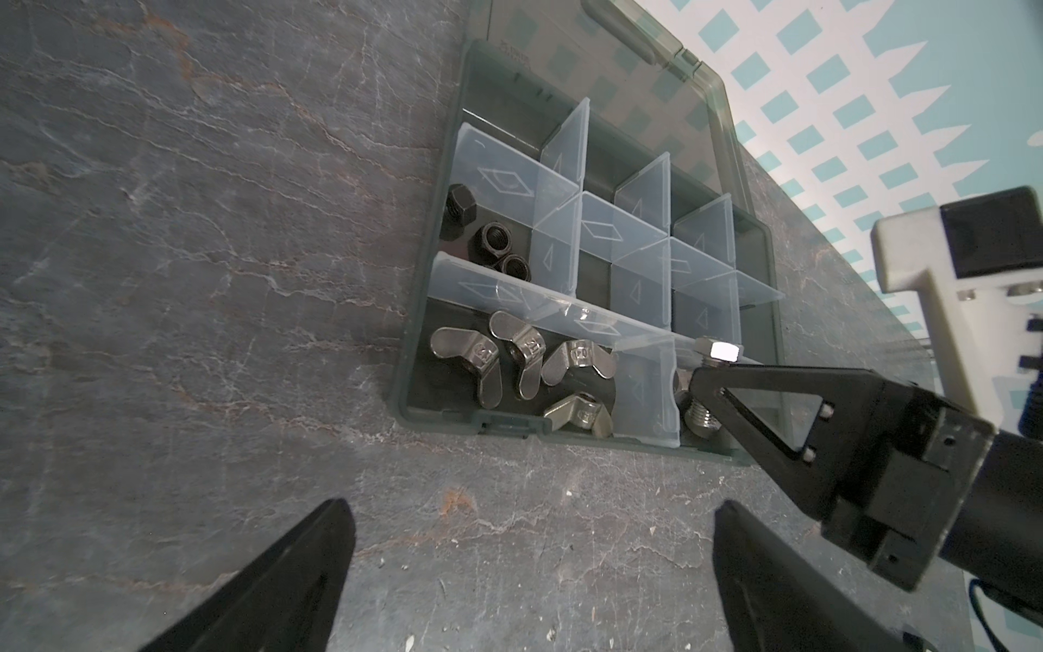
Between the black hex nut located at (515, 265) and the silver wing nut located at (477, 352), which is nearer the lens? the silver wing nut
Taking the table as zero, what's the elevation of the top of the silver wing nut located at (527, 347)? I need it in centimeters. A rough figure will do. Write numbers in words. two centimetres
